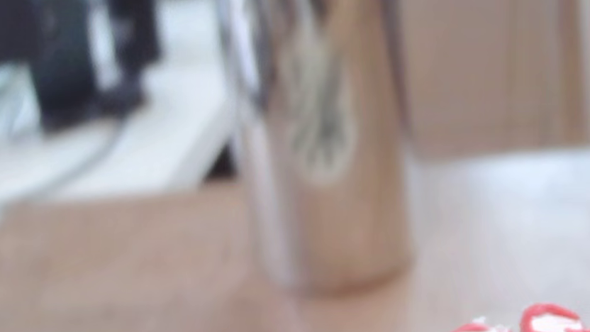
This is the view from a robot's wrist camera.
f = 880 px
How far away from the viewer does the surface at (x=318, y=220) sit?
Answer:
474 mm.
Let me know the depth of the surface at (x=329, y=195).
Answer:
467 mm.
How much distance separates the camera from the surface at (x=350, y=91)?
Answer:
443 mm.
At what distance from the camera does the surface at (x=156, y=311) appear?
Answer:
522 mm.
Please give distance of the surface at (x=286, y=242) from the surface at (x=329, y=195).
Answer:
42 mm.
What's the distance to the surface at (x=557, y=193) from the camera position?
Answer:
587 mm.
